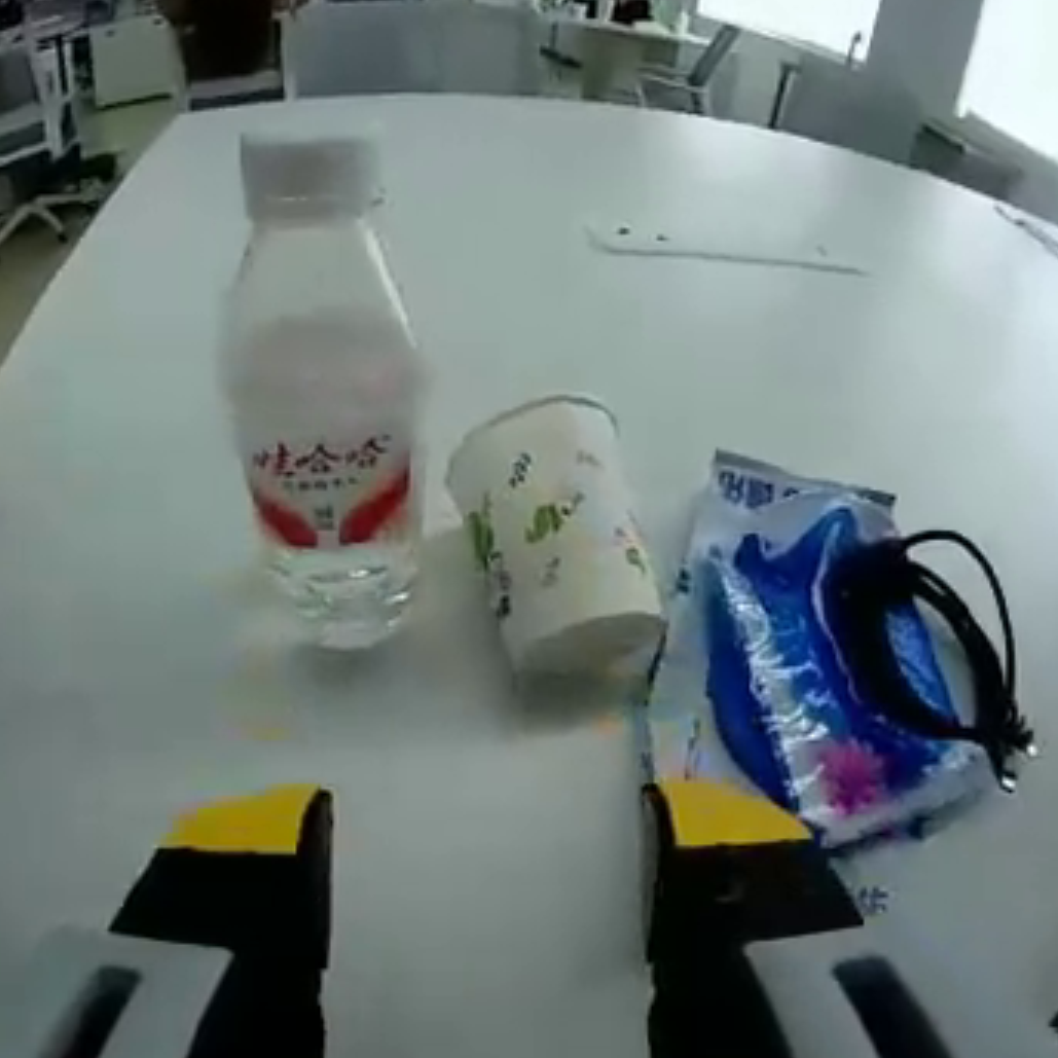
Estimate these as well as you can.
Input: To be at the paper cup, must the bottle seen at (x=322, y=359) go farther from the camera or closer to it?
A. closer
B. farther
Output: B.
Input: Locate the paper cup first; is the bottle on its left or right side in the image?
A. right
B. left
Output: B.
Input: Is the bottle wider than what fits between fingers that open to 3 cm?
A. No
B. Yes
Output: B.
